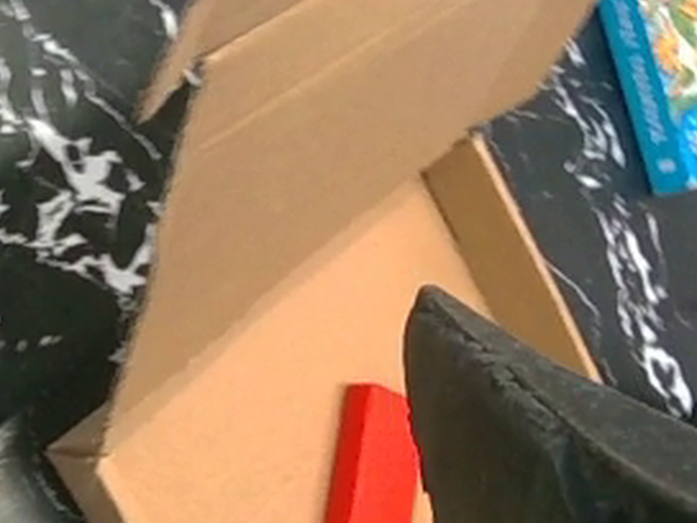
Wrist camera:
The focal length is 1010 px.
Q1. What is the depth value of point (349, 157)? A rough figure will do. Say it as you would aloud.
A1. twenty-eight centimetres

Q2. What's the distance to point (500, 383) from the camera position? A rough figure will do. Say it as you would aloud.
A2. eleven centimetres

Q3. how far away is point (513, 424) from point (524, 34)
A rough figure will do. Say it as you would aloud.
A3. twenty-five centimetres

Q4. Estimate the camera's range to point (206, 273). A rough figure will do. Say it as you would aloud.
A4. twenty-five centimetres

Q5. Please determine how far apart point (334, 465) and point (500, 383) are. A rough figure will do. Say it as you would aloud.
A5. twenty-six centimetres

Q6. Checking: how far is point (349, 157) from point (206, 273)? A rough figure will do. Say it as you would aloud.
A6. six centimetres

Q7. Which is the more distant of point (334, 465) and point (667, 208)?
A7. point (667, 208)

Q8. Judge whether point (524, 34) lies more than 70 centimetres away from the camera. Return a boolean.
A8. false

